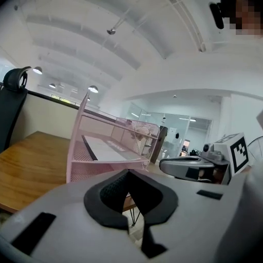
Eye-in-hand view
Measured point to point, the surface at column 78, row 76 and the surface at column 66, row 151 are 5.3 meters apart.
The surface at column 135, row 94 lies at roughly 2.6 meters from the camera.
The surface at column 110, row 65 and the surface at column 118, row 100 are 1.7 meters apart.
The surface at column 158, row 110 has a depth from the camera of 3.8 meters.
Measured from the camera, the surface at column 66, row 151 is 0.4 meters away.
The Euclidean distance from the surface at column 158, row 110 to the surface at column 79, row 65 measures 4.7 meters.
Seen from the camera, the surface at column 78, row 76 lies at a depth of 3.5 meters.
